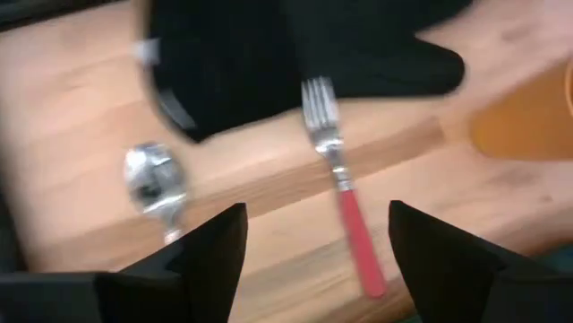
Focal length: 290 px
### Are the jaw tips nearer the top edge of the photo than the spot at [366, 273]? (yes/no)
Yes

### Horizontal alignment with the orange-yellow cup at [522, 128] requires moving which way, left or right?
Right

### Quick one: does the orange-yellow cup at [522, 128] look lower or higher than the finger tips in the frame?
Higher

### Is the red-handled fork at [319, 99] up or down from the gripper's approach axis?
Up

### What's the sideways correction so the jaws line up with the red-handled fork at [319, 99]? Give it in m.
0.016 m to the right

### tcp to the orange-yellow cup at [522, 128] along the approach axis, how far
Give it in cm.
11.3 cm

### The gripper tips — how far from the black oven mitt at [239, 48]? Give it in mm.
184 mm

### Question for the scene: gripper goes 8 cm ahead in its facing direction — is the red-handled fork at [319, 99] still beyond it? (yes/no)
Yes

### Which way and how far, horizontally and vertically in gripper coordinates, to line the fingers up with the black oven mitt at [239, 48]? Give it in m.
0.053 m to the left, then 0.063 m up

